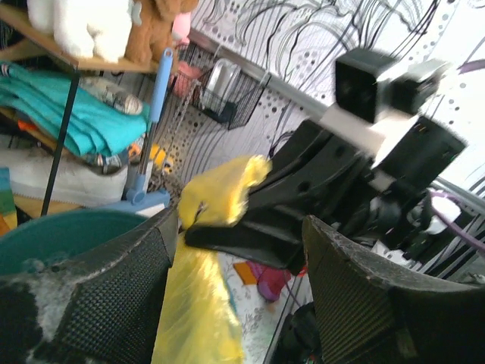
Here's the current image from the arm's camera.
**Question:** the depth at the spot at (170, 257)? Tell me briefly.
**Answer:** The spot at (170, 257) sits 136 mm from the camera.

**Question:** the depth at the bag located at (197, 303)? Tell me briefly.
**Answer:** The bag located at (197, 303) sits 174 mm from the camera.

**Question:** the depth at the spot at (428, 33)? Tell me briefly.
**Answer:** The spot at (428, 33) sits 654 mm from the camera.

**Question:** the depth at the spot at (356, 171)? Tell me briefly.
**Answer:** The spot at (356, 171) sits 190 mm from the camera.

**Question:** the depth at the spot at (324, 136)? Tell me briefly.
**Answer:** The spot at (324, 136) sits 205 mm from the camera.

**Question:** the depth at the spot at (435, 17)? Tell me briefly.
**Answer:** The spot at (435, 17) sits 641 mm from the camera.

